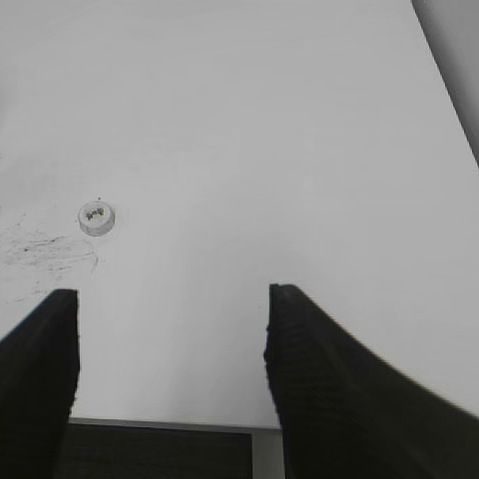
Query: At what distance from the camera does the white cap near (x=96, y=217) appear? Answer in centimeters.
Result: 42.1
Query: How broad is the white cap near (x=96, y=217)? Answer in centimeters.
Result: 3.1
